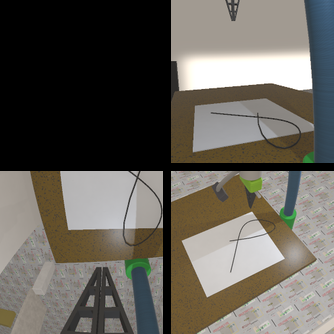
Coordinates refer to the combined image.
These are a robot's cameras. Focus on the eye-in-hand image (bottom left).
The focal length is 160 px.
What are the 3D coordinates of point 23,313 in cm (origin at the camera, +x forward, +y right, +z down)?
(193.4, -80.8, 83.6)

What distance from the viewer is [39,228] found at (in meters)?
1.612

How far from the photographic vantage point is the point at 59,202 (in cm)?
42.6

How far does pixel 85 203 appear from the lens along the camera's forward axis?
0.411 metres

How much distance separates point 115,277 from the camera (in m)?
1.848

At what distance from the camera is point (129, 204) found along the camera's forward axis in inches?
15.24

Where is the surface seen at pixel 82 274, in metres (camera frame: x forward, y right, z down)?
(1.908, 0.007, 0.272)

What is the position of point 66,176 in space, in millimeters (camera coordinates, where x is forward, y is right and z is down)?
(376, -46, -197)

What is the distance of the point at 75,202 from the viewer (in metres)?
0.415

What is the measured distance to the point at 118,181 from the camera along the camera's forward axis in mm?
359

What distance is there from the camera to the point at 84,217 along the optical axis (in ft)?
1.441

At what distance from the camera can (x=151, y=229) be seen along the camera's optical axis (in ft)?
1.391
